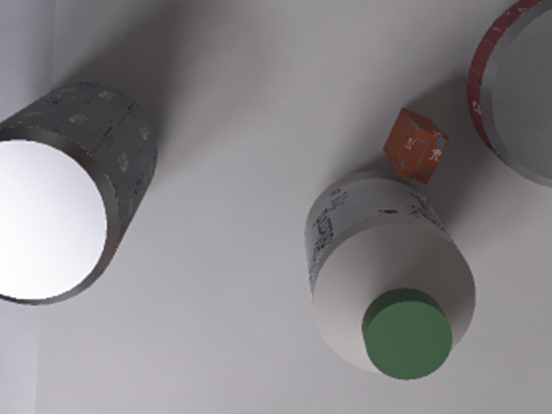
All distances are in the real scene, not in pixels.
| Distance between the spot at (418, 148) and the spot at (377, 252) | 5.9cm |
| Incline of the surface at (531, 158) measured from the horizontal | 1 deg |
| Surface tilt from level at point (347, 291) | 54 deg |
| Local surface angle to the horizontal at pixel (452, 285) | 54 deg |
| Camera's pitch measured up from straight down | 15 deg |
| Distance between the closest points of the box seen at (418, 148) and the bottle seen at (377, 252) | 0.9cm |
